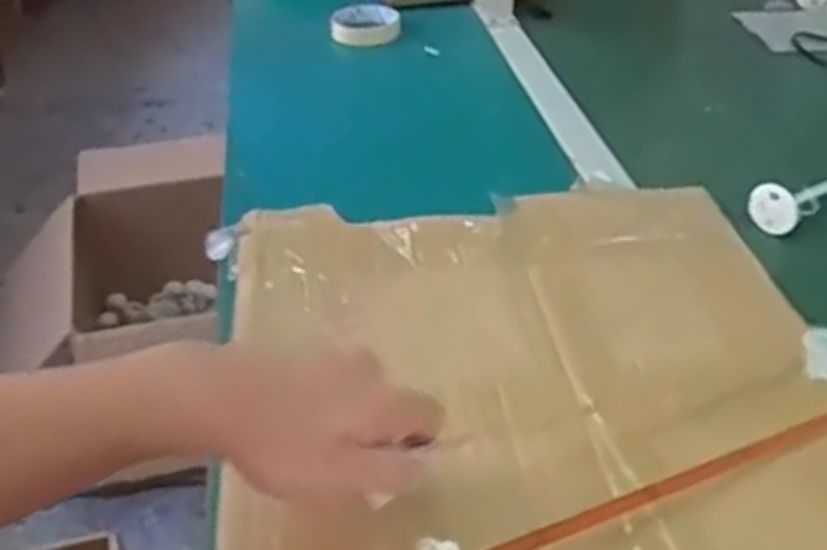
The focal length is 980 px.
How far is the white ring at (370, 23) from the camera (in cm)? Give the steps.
Endpoints: (329, 25), (401, 25)
Actual size ≈ 8.4 cm
Apparent size = 401 − 329 = 72 px
Distance from the camera = focal length × actual size ÷ apparent size = 980 × 8.4 ÷ 72 = 114.3 cm
